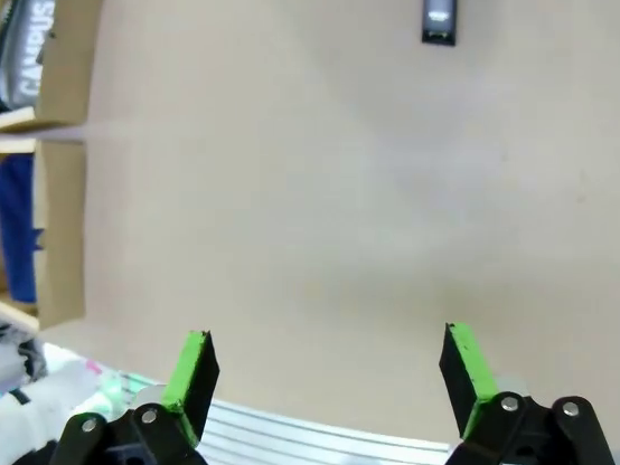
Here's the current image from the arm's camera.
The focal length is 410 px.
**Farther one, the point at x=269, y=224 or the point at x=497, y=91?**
the point at x=269, y=224

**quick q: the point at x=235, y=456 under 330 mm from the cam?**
no

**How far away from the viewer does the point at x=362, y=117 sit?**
approximately 372 mm

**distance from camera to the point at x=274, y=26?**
approximately 389 mm

